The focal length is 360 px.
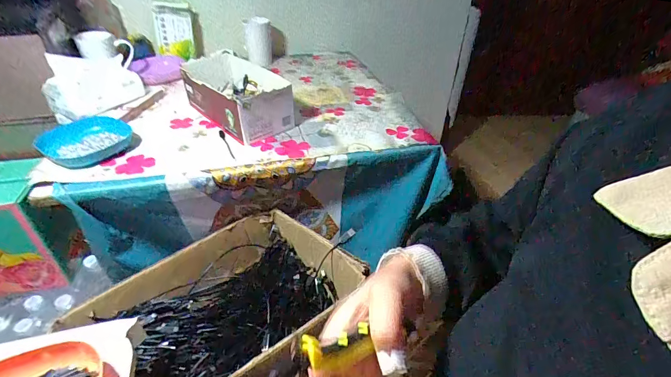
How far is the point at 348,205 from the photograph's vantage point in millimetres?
770

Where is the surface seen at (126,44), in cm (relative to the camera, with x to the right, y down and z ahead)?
(-48.0, -33.0, 81.6)

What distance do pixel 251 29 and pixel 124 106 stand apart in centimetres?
35.2

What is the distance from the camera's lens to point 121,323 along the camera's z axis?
0.416 metres

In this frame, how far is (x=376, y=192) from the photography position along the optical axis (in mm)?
763

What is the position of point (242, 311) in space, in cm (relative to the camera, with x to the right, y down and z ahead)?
(-16.1, 21.1, 61.2)

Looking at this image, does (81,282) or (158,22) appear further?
(158,22)

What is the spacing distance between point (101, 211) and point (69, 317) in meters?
0.182

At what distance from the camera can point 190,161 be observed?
0.629 m

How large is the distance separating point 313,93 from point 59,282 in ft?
2.280

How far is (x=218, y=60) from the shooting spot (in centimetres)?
79.8

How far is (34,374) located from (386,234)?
0.656 m

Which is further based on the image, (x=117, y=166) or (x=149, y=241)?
(x=149, y=241)

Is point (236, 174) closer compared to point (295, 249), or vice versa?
point (236, 174)

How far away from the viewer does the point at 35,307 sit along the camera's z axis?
0.753 m

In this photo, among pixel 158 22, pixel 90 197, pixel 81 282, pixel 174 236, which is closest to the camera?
pixel 90 197

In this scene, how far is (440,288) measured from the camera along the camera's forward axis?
12.96 inches

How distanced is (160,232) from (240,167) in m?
0.210

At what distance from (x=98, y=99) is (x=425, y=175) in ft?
2.233

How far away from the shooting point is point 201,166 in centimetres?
62.1

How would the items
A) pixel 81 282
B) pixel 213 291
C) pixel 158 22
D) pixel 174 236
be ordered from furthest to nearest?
1. pixel 158 22
2. pixel 81 282
3. pixel 174 236
4. pixel 213 291

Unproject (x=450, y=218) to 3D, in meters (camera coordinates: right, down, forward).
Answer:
(0.280, 0.074, 0.867)

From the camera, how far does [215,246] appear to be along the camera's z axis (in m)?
0.694
